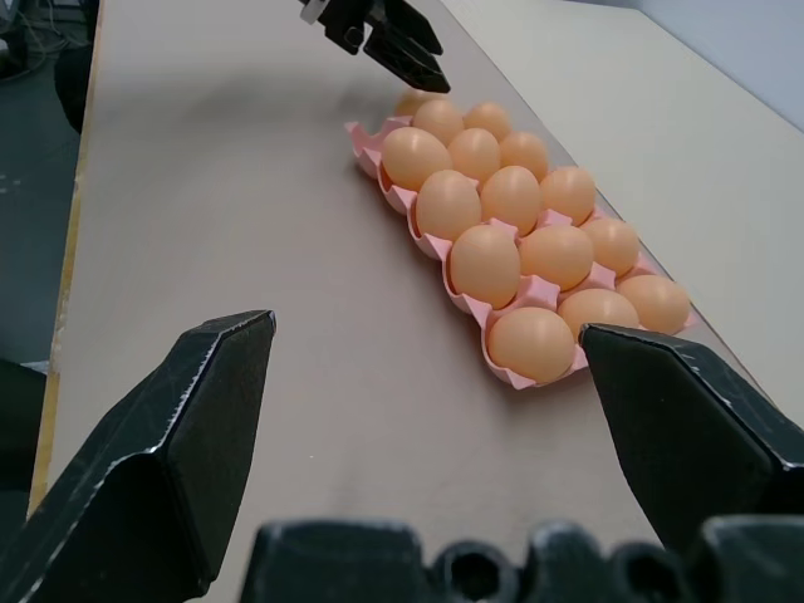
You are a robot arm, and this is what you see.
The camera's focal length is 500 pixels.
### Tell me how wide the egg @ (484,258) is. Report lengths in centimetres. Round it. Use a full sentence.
The egg @ (484,258) is roughly 4 cm across.

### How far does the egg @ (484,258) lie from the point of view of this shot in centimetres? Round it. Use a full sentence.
The camera depth at the egg @ (484,258) is 27 cm.

